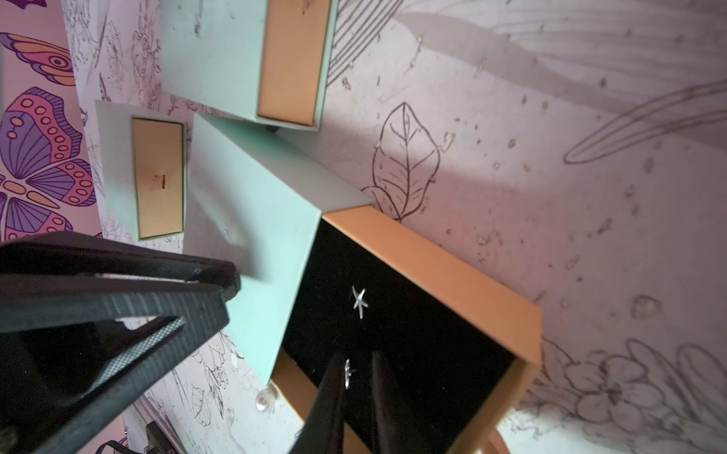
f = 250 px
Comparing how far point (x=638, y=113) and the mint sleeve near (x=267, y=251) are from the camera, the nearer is point (x=638, y=113).
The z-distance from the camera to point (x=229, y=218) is 12.0 cm.
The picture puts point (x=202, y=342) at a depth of 9.8 cm.
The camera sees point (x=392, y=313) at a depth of 9.3 cm.
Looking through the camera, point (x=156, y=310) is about 8.8 cm away.
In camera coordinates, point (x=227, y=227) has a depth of 12.1 cm.
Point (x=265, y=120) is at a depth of 10.3 cm.
